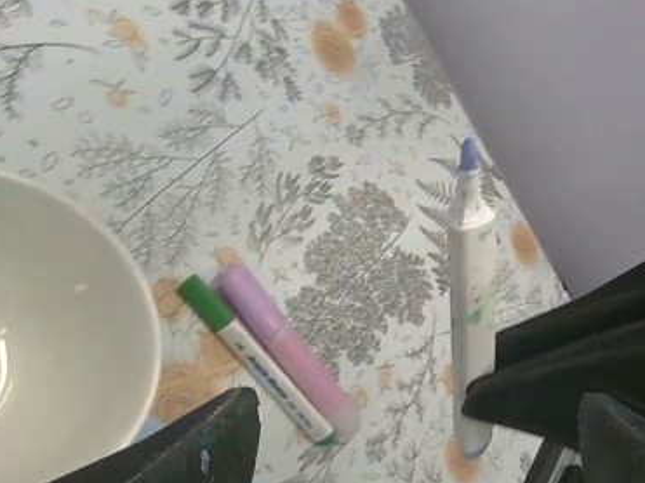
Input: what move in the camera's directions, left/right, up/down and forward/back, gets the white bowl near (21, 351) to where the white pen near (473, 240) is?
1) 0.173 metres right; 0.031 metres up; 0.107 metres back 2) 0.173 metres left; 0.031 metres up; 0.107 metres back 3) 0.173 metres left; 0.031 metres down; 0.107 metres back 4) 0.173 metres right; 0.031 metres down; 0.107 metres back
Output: 1
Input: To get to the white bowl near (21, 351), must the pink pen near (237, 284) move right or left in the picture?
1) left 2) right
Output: 1
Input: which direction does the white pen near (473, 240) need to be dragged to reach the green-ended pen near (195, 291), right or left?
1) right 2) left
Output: 2
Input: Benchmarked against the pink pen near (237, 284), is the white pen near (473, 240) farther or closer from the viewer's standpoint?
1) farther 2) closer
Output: 2
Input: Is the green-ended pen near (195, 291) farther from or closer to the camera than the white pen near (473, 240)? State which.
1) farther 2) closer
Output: 1
